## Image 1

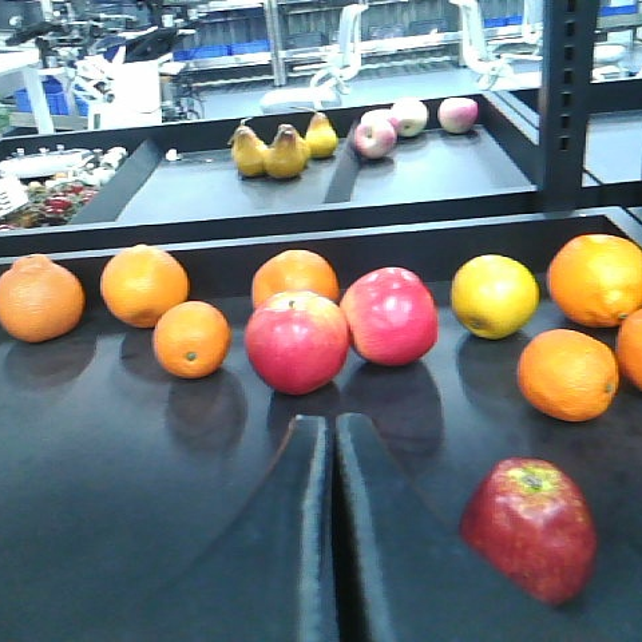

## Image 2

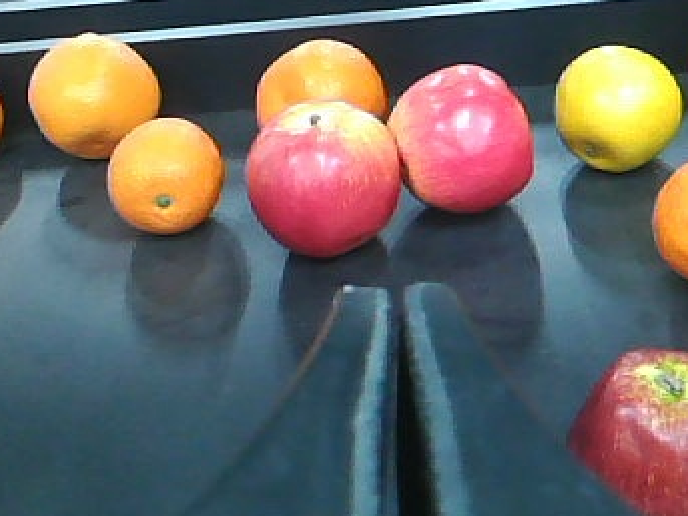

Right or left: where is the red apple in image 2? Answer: Right
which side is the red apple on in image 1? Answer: Right
